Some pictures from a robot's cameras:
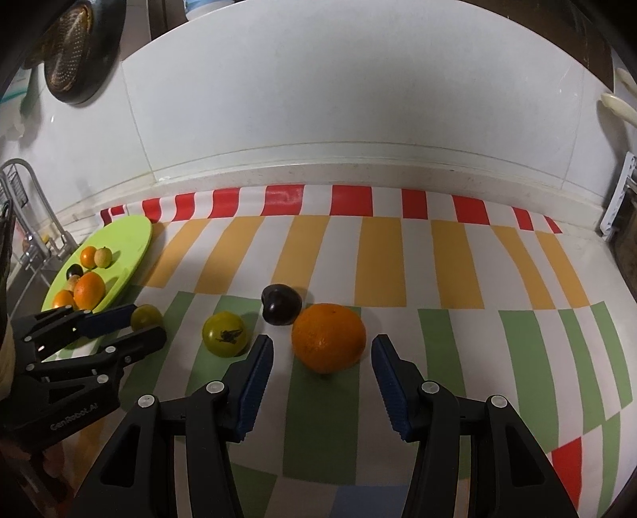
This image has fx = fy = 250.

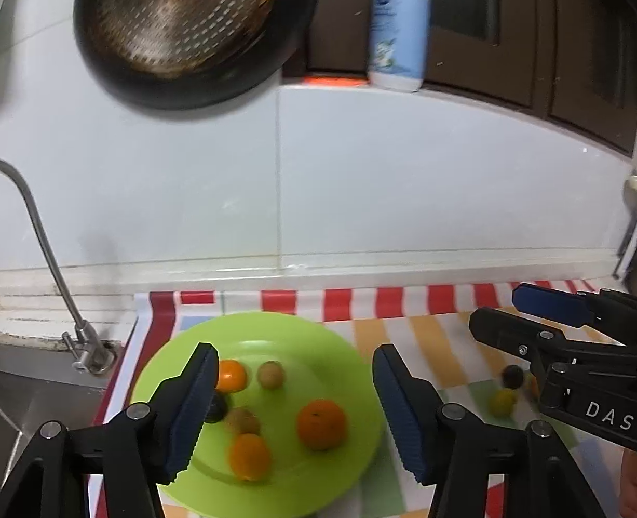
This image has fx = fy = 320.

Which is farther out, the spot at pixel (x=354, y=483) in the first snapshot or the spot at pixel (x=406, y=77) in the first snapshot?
the spot at pixel (x=406, y=77) in the first snapshot

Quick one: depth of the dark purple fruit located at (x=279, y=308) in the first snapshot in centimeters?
14.6cm

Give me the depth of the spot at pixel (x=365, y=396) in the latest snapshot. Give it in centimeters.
25.4cm

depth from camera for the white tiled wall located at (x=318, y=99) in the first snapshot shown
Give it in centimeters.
19.8cm

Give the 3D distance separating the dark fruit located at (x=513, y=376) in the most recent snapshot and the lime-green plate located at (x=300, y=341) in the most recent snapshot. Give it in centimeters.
22.8cm

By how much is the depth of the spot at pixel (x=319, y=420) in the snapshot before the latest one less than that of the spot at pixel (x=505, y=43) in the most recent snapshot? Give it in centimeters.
18.9cm

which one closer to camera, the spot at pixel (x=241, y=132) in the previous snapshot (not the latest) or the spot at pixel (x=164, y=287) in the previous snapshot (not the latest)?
the spot at pixel (x=164, y=287) in the previous snapshot (not the latest)

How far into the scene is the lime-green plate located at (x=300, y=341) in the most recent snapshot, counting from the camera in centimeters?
30.9cm

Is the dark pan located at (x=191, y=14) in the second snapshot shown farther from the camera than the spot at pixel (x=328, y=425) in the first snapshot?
yes

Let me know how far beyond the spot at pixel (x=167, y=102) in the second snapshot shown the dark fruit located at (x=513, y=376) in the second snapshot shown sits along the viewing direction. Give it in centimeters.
3.5cm

